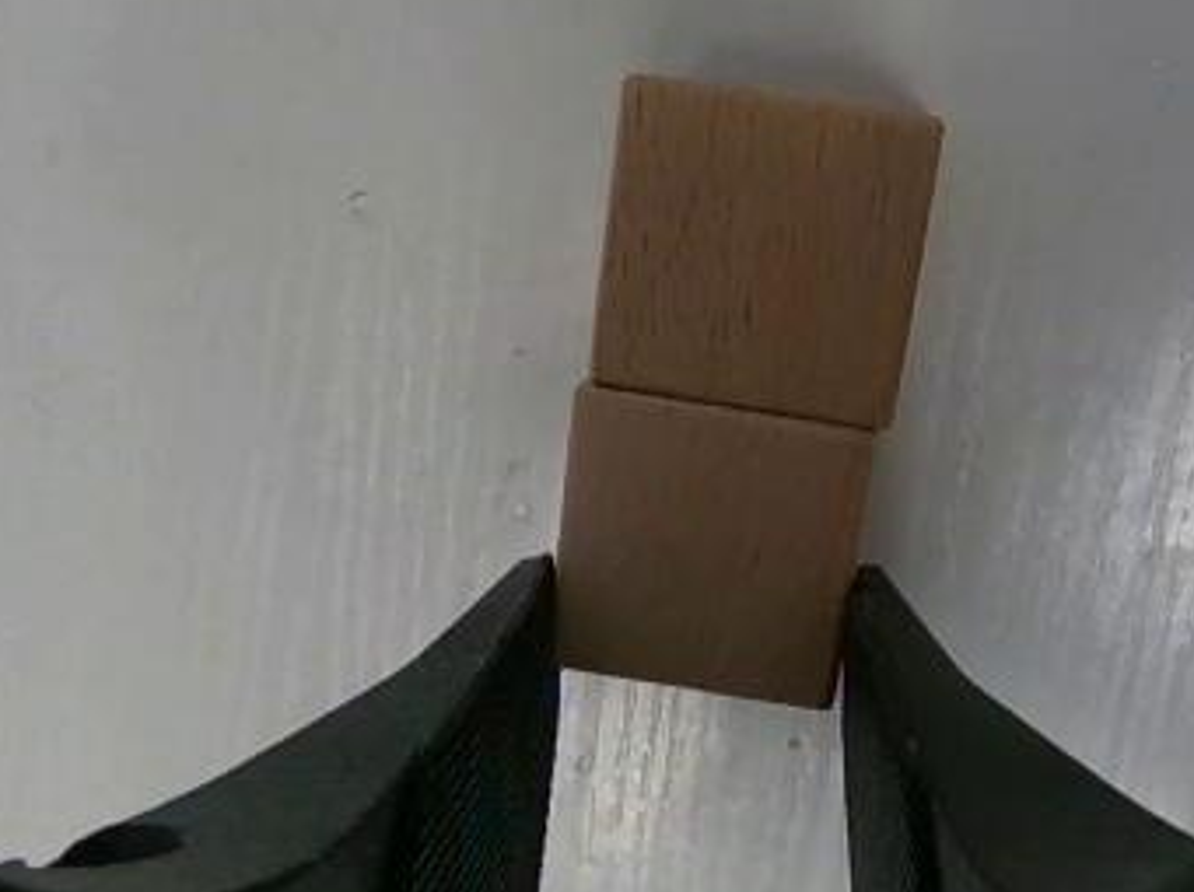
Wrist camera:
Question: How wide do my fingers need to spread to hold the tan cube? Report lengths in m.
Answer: Approx. 0.029m

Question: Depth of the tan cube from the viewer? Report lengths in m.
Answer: Approx. 0.133m

